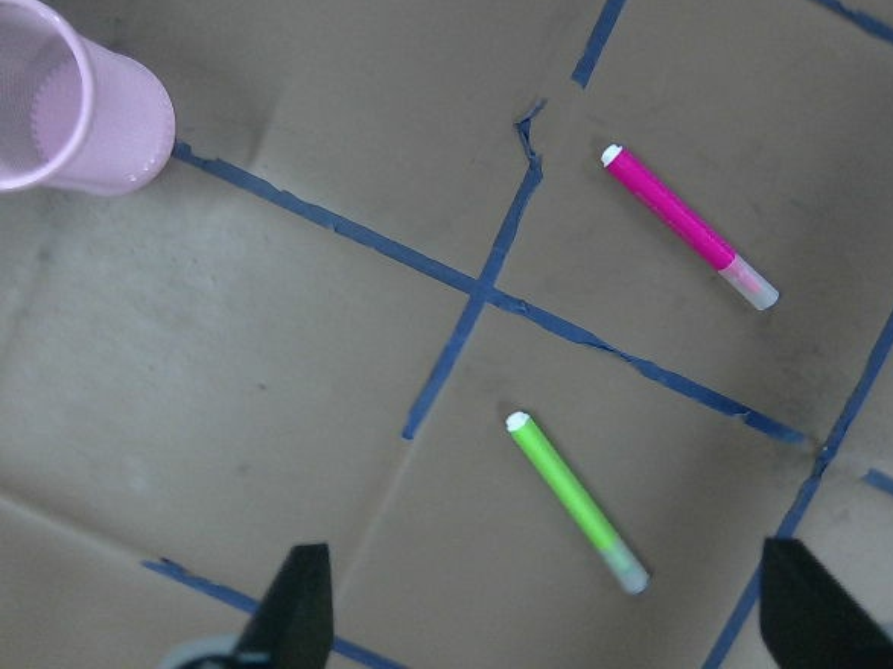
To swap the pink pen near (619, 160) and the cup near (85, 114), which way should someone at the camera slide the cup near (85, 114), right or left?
Right

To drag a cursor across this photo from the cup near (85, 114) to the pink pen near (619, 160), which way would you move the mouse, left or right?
Right

